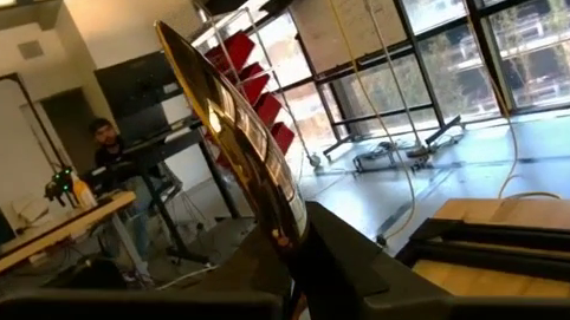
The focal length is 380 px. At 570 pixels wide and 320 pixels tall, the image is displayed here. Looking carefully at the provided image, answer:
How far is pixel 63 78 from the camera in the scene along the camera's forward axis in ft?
12.642

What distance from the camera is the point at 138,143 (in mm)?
2618

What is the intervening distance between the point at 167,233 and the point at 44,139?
1.674 metres

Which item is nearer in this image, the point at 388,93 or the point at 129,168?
the point at 129,168

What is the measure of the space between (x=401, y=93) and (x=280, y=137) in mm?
1315

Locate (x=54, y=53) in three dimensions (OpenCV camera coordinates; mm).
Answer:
(-2421, -1119, 3831)

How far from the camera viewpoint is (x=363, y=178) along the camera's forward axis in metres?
3.297

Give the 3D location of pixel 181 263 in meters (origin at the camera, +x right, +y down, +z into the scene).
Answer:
(-0.776, 0.776, 2.821)

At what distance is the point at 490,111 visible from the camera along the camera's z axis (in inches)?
121.50

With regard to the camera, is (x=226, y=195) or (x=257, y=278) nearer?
(x=257, y=278)

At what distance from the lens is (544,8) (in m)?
2.615

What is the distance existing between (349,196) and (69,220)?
6.467ft

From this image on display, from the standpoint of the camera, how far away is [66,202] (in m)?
2.417

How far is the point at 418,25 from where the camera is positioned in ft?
10.327

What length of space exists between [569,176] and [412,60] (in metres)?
1.598

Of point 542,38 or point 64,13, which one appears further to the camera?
point 64,13

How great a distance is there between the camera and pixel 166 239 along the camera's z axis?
10.026 ft
